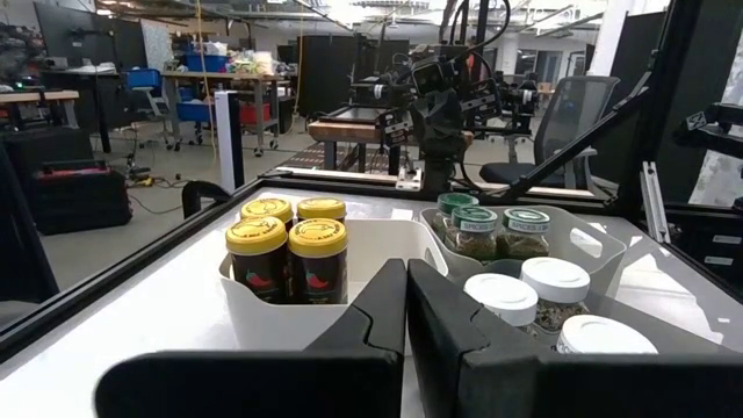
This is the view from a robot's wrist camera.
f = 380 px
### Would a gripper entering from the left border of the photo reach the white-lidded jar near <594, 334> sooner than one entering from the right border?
no

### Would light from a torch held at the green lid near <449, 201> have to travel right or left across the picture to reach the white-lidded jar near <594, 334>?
right

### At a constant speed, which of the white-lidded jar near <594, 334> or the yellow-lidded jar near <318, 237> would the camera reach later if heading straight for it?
the yellow-lidded jar

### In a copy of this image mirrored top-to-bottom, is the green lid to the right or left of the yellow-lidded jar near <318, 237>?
right

